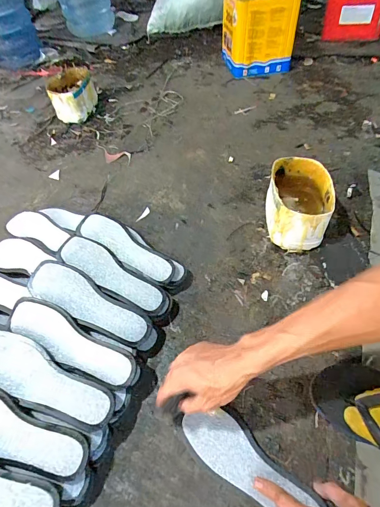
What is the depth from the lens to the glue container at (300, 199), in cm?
71.3
